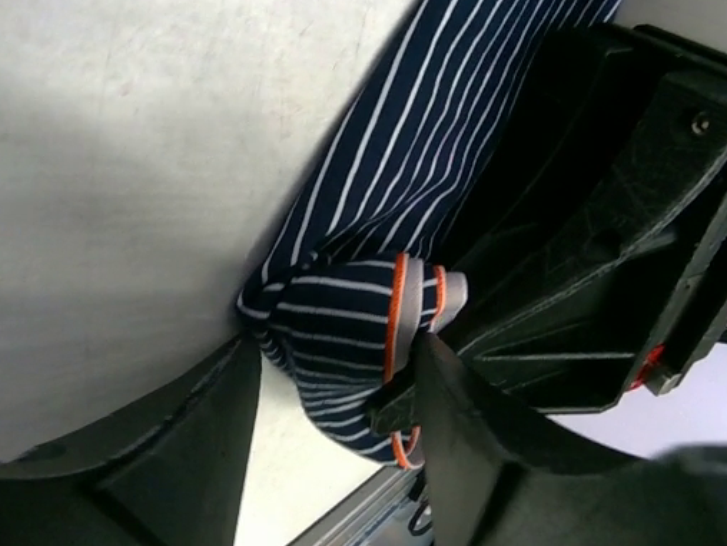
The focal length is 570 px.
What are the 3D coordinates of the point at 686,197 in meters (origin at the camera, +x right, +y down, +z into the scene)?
(0.075, -0.017, 0.130)

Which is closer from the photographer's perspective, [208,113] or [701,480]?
[701,480]

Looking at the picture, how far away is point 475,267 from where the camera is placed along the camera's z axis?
0.529 ft

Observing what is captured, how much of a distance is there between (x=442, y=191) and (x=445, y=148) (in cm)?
1.3

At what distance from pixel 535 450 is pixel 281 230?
8.2 cm

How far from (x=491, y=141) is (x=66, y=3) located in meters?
0.125

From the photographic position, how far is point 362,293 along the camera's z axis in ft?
0.436

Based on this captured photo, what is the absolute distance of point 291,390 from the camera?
7.43 inches

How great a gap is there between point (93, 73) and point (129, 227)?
28mm

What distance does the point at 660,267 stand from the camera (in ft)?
0.497

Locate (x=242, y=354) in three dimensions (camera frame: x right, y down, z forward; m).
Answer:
(-0.027, 0.018, 0.127)

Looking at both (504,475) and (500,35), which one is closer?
(504,475)

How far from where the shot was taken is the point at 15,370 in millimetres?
95

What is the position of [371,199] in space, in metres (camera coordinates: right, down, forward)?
(0.002, -0.019, 0.144)

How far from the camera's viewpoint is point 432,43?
0.137 m

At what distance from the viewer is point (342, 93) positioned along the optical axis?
128 mm

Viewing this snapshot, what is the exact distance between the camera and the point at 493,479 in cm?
6.5

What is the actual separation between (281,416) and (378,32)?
0.416 feet

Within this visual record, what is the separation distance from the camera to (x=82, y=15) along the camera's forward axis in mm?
74

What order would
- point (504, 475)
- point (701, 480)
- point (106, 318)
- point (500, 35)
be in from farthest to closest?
point (500, 35), point (106, 318), point (504, 475), point (701, 480)

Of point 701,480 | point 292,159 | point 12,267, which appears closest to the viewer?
point 701,480

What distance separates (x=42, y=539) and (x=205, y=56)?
0.242 ft

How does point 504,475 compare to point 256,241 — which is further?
point 256,241
